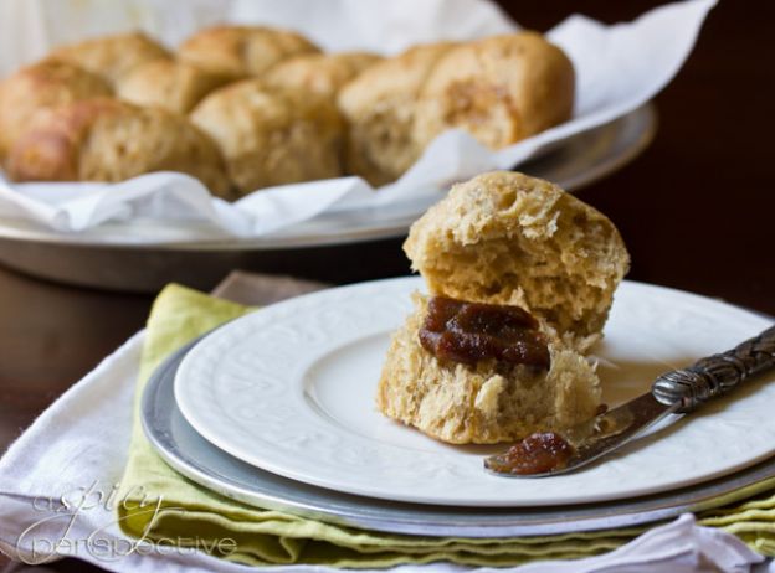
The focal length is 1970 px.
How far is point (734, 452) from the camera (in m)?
0.525
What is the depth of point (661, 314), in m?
0.644
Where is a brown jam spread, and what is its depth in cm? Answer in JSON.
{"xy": [482, 334], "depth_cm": 57.0}
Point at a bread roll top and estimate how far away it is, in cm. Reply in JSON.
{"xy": [523, 253], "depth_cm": 61.5}
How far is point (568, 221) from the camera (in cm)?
59.4
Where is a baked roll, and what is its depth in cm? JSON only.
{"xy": [503, 311], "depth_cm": 57.9}
